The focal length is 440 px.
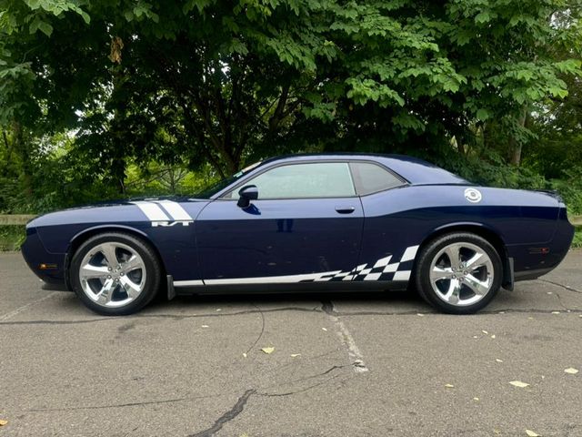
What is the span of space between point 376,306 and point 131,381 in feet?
7.76

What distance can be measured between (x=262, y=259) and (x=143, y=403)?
66.6 inches

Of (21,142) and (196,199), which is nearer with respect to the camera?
(196,199)

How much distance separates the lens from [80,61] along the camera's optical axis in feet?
22.4

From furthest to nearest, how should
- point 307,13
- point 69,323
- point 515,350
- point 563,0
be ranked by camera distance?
point 563,0, point 307,13, point 69,323, point 515,350

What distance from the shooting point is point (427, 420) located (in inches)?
90.4

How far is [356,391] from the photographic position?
8.51 ft

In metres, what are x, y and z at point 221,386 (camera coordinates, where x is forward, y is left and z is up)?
(2.66, 0.42, -1.02)

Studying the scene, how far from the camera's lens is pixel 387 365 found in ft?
9.60

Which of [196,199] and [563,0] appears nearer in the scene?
[196,199]

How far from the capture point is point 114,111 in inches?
348

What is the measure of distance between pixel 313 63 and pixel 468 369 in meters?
4.40

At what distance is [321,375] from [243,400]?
55 cm

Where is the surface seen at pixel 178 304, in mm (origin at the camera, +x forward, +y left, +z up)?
(4309, 1108, -848)

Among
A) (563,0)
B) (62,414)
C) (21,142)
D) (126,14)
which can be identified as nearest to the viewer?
(62,414)

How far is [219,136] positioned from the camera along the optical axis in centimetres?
986

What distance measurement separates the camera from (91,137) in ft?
28.8

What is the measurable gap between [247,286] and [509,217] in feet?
8.06

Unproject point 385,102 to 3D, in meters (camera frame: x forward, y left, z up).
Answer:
(5.96, -1.28, 1.58)

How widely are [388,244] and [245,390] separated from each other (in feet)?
6.38

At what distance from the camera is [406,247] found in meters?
3.96

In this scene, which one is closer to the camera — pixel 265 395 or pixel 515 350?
pixel 265 395

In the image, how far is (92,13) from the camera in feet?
17.0
